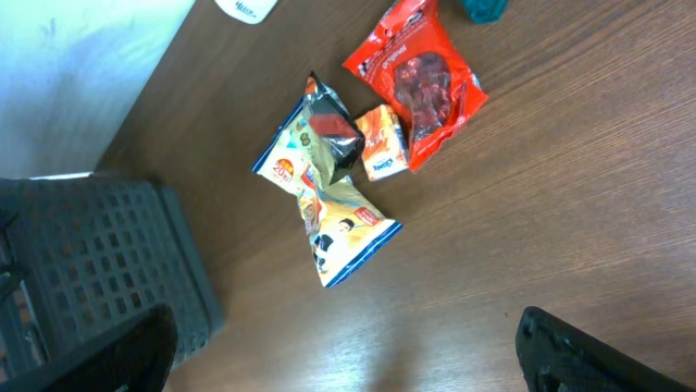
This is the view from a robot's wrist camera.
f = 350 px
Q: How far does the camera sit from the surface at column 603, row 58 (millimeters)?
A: 293 mm.
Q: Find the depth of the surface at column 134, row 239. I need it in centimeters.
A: 62.0 cm.
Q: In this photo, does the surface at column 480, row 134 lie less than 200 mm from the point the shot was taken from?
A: No.
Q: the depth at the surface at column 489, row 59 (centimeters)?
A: 34.4 cm.
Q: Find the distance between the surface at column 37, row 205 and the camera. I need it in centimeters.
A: 52.8 cm.
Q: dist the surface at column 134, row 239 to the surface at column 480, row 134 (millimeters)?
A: 590 mm.
